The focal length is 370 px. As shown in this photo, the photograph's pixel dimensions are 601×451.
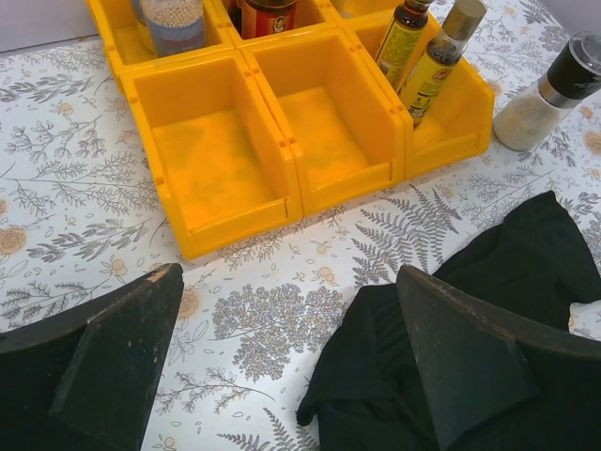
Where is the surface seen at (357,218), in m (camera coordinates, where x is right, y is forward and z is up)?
(0.070, 0.405, 0.011)

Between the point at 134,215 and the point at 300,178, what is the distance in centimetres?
17.4

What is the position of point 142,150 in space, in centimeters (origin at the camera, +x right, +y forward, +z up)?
(-16.6, 40.2, 8.6)

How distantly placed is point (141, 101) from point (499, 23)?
0.554 metres

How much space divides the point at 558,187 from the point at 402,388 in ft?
1.115

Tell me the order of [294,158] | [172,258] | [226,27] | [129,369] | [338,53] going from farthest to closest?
[338,53] > [226,27] > [172,258] > [294,158] > [129,369]

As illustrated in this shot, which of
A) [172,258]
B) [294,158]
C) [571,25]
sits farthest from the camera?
[571,25]

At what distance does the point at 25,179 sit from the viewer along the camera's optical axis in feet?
1.221

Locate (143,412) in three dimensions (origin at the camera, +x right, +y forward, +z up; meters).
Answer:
(-0.046, 0.113, -0.057)

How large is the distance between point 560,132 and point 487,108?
17.9cm

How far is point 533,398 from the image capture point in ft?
0.215

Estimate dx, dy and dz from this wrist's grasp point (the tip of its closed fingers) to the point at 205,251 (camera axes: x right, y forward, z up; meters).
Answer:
(-0.079, 0.189, -0.003)

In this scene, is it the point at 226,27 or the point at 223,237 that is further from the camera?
the point at 226,27

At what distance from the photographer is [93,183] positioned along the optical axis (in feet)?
1.247

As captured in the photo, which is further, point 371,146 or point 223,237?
point 371,146

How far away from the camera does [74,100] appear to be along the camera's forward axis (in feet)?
1.368

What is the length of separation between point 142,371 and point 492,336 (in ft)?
0.321

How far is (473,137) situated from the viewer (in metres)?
0.415

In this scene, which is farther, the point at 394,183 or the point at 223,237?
the point at 394,183

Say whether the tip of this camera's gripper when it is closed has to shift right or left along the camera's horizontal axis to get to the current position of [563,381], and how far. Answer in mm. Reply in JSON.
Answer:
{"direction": "right", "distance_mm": 45}

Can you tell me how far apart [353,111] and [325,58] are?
7.0 cm

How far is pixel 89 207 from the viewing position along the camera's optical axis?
14.56 inches

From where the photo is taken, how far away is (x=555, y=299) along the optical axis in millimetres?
380

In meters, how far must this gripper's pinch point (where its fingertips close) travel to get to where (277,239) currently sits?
0.234

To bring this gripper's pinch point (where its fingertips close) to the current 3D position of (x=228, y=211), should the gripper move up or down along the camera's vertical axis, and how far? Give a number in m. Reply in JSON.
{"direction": "up", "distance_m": 0.036}

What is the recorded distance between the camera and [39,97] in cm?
41.2

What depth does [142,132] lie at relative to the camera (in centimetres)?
32.2
